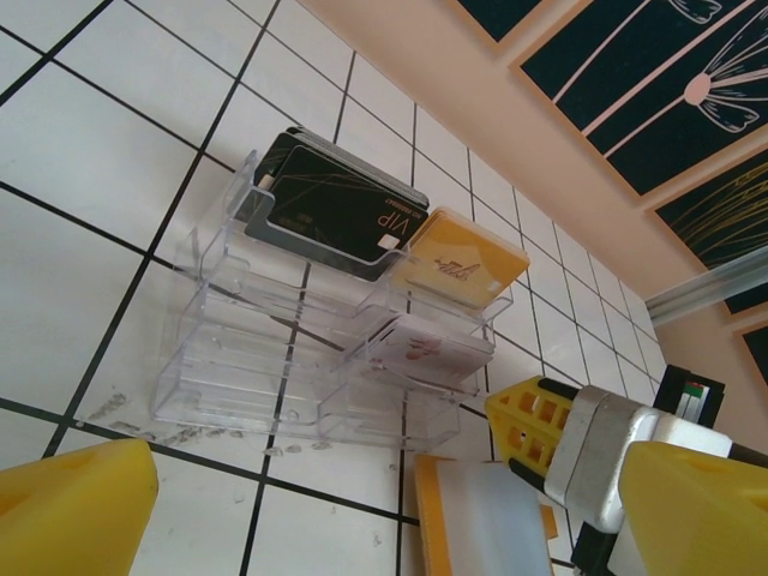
What's the move from fingertips to the black VIP card located at <331, 207>, per gripper axis? Give it in cm.
Answer:
Left 2.7 centimetres / up 0.5 centimetres / forward 16.1 centimetres
